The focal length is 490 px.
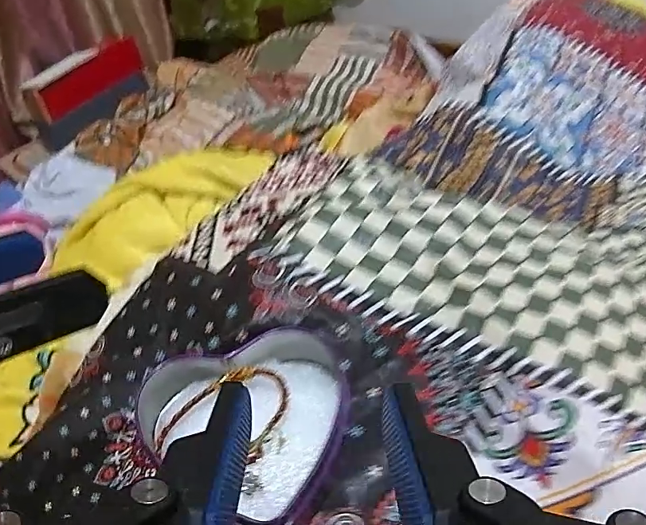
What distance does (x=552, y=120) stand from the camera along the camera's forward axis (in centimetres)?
47.9

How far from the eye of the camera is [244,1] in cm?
132.1

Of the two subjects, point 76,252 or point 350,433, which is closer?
point 350,433

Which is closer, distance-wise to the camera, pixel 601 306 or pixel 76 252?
pixel 601 306

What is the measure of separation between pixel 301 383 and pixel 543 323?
0.130 meters

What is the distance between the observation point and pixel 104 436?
262 mm

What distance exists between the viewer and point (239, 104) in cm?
81.8

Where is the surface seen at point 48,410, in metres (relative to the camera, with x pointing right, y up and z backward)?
(-0.199, -0.107, -0.306)

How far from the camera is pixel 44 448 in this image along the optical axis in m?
0.262

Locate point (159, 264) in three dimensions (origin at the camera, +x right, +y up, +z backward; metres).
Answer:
(-0.118, -0.001, -0.344)

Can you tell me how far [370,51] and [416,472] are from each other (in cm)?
99.1

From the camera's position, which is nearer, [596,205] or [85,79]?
[596,205]

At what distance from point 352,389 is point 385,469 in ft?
0.161

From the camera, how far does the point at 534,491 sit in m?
0.197

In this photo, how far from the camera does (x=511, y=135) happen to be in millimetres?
468

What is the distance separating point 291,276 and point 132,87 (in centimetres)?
97.5

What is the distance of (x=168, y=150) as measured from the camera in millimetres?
732

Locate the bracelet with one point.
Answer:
(210, 397)
